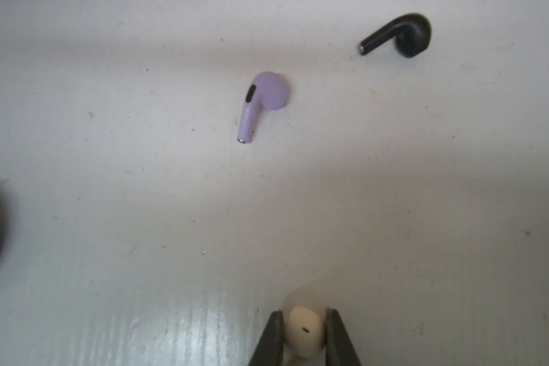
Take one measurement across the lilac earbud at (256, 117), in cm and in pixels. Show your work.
True span ≈ 3.3 cm
Opposite edges: (245, 142), (278, 74)
Span in pixels = sqrt((278 - 245)^2 + (142 - 74)^2) = 76 px
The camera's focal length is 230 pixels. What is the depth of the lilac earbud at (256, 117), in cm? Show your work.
Distance from the camera = focal length * true span / span in pixels = 230 * 3.3 / 76 = 10.0 cm
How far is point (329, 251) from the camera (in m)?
0.103
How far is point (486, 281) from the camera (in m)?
0.101
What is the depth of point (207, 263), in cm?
10.2
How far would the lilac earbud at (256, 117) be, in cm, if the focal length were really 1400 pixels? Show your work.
Distance from the camera = focal length * true span / span in pixels = 1400 * 3.3 / 76 = 60.8 cm
